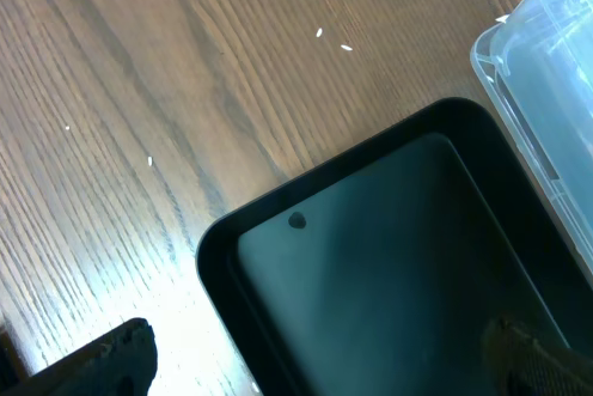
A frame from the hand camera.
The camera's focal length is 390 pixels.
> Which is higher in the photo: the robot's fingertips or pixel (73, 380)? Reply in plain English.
In the photo, the robot's fingertips appear higher than pixel (73, 380).
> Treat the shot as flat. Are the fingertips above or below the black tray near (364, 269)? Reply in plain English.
The fingertips appear below the black tray near (364, 269) in the shot.
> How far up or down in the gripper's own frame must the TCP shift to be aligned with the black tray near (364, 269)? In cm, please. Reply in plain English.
In the gripper's frame, the vertical correction needed to align with the black tray near (364, 269) is 7.9 cm down.
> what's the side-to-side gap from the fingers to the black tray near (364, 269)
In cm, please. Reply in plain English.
Centering the tool tip on the black tray near (364, 269) calls for a sideways translation of 3.1 cm right.
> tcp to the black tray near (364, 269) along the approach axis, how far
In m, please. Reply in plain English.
For the fingertips to be even with the black tray near (364, 269), the arm must advance 0.137 m.
